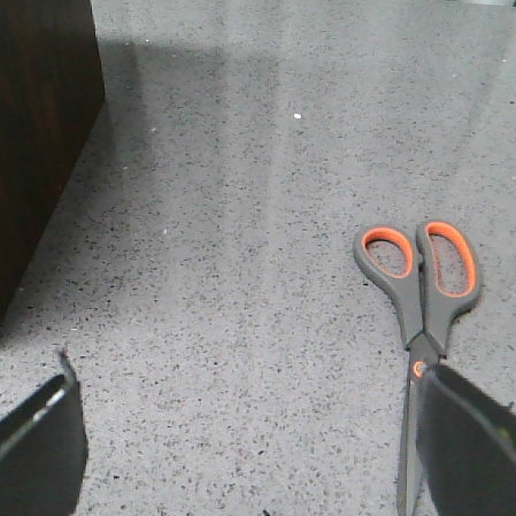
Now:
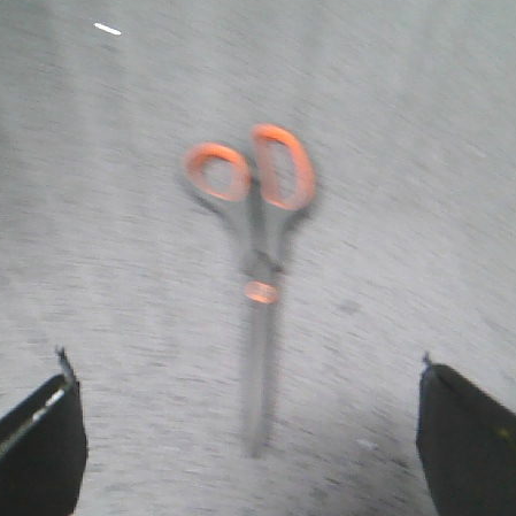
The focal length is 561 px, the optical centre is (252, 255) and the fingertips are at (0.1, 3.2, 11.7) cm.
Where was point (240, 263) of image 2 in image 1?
[404, 341]
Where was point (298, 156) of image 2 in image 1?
[463, 253]
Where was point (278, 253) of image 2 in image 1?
[444, 341]
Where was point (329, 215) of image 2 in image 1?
[491, 315]
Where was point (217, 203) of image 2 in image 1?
[387, 281]
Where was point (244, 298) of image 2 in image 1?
[404, 373]
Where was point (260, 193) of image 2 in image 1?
[426, 280]
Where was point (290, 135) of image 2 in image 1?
[456, 232]
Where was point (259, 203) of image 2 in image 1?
[424, 289]
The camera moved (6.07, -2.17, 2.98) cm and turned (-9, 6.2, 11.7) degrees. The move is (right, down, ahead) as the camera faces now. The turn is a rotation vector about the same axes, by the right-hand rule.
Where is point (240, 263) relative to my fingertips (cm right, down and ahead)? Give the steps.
Same point in image 1: (404, 341)
Lens distortion: small
With the camera's turn undone = (404, 341) rotated by (9, -6.2, -11.7) degrees = (345, 226)
Disparity in x = 345 - 240 = 105 px
Pixels from centre = 345 - 252 = 93 px
Depth = (focal length · move right - pixels from centre · move ahead) / disparity = (561 · 6.07 - 93 · 2.98) / 105 = (3405.27 - 277.14) / 105 = 3128.13 / 105 = 29.8 cm
Right of the camera = (x - centre x) · depth / focal length = (240 - 252) · 29.8 / 561 = -0.6 cm
Down from the camera = (y - centre y) · depth / focal length = (263 - 255) · 29.8 / 561 = 0.4 cm
From the fingertips = (right, down, depth) - fingertips = (-0.6, 0.4, 29.8) - (0.1, 3.2, 11.7) = (-0.7, -2.8, 18.1) cm
Would closing now pinch that exact spot? no
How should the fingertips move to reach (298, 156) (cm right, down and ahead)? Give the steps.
Same point in image 1: (463, 253)
Lens distortion: small
With the camera's turn undone = (463, 253) rotated by (9, -6.2, -11.7) degrees = (386, 130)
Disparity in x = 386 - 298 = 88 px
Pixels from centre = 386 - 252 = 134 px
Depth = (focal length · move right - pixels from centre · move ahead) / disparity = (561 · 6.07 - 134 · 2.98) / 88 = (3405.27 - 399.32) / 88 = 3005.95 / 88 = 34.2 cm
Right of the camera = (x - centre x) · depth / focal length = (298 - 252) · 34.2 / 561 = 2.8 cm
Down from the camera = (y - centre y) · depth / focal length = (156 - 255) · 34.2 / 561 = -6.0 cm
From the fingertips = (right, down, depth) - fingertips = (2.8, -6.0, 34.2) - (0.1, 3.2, 11.7) = (2.7, -9.2, 22.5) cm
Would closing now pinch that exact spot? no
